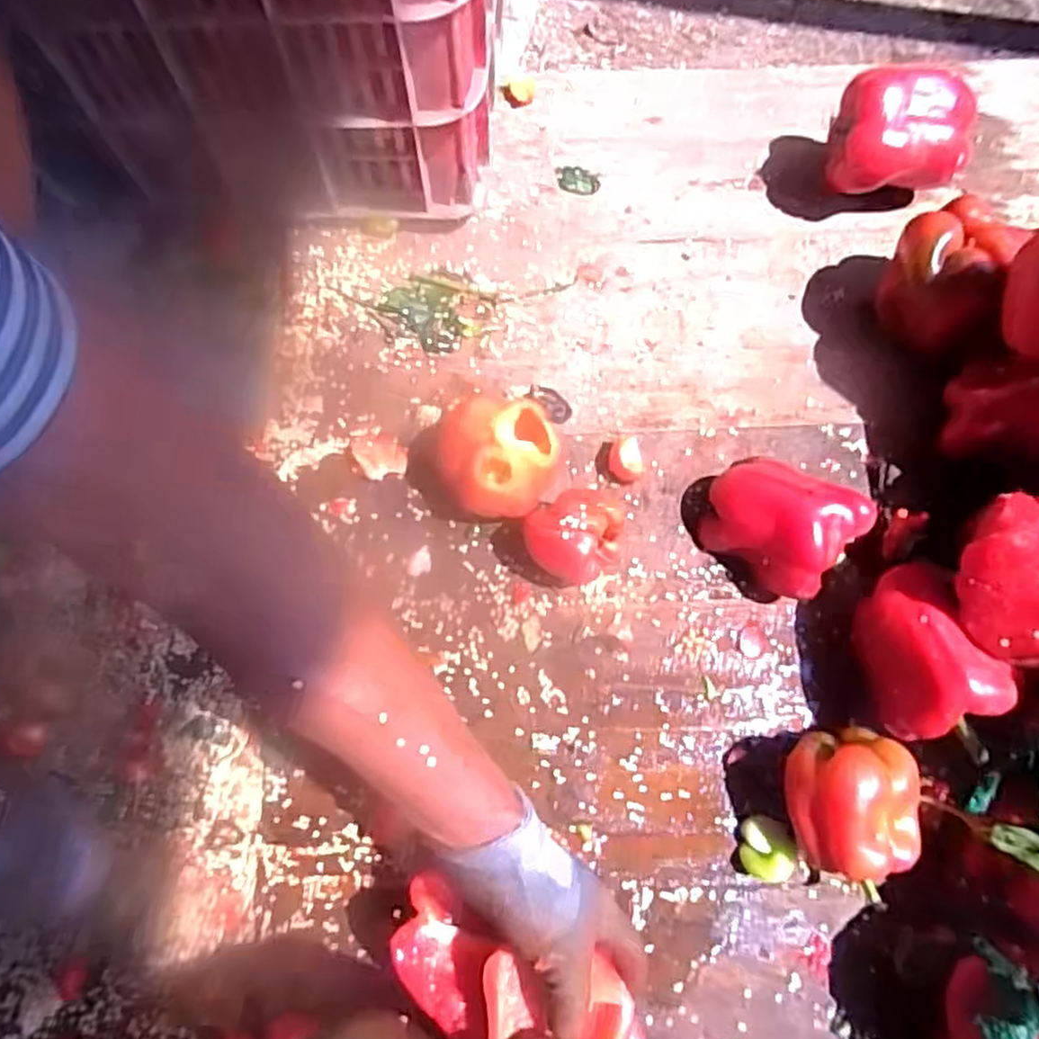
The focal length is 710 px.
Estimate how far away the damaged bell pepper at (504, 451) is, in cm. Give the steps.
Edges: (486, 396), (487, 521)
Actual span ≈ 9.6 cm
Span in pixels = √((487 − 486)² + (521 − 396)²) = 125 px
Distance from the camera = focal length × actual span ÷ span in pixels = 710 × 9.6 ÷ 125 = 54.5 cm
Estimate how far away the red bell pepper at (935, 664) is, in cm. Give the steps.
Edges: (892, 567), (953, 731)
Actual span ≈ 12.1 cm
Span in pixels = √((953 − 892)² + (731 − 567)²) = 175 px
Distance from the camera = focal length × actual span ÷ span in pixels = 710 × 12.1 ÷ 175 = 49.1 cm
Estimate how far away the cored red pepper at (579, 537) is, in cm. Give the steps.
Edges: (520, 530), (623, 530)
Actual span ≈ 7.6 cm
Span in pixels = 623 − 520 = 103 px
Distance from the camera = focal length × actual span ÷ span in pixels = 710 × 7.6 ÷ 103 = 52.4 cm
